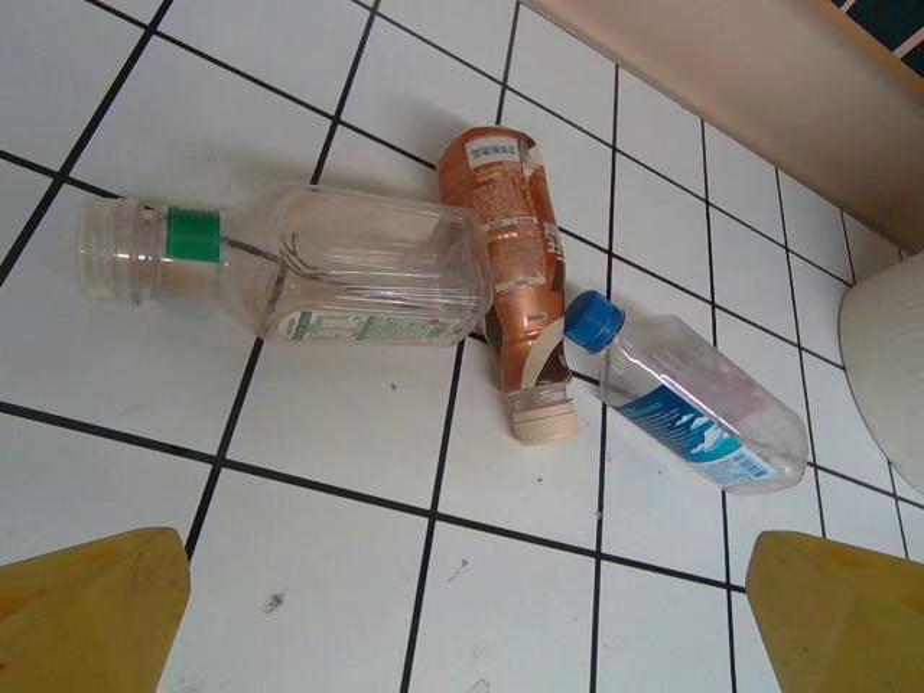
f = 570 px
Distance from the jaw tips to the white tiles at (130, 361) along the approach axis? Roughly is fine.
Approximately 0.14 m.
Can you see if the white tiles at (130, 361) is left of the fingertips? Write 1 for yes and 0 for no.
1
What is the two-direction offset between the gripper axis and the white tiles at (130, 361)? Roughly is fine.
Left 0.14 m; down 0.04 m.
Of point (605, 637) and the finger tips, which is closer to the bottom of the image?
Point (605, 637).
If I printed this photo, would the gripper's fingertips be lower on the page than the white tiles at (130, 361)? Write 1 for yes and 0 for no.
1.
